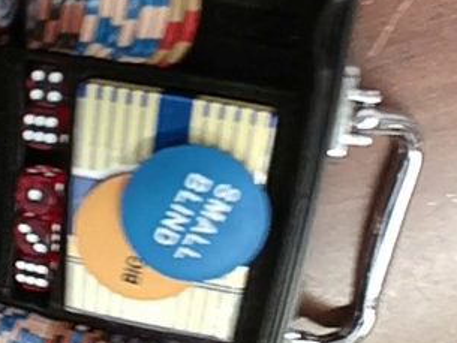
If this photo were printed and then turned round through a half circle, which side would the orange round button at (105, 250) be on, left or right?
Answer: Right.
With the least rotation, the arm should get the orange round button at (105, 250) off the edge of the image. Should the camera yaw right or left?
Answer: Right.
